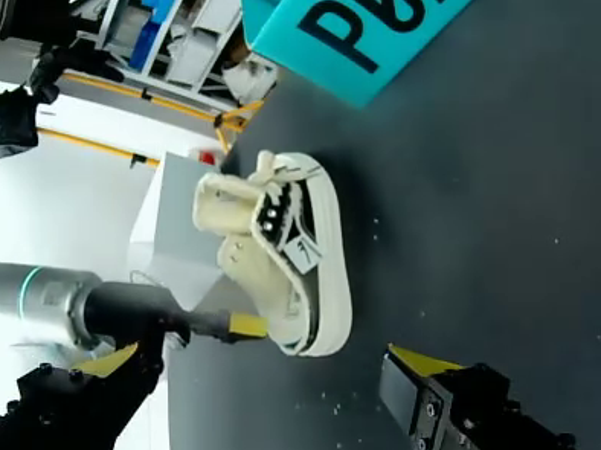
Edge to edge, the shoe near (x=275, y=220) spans 5 inches.
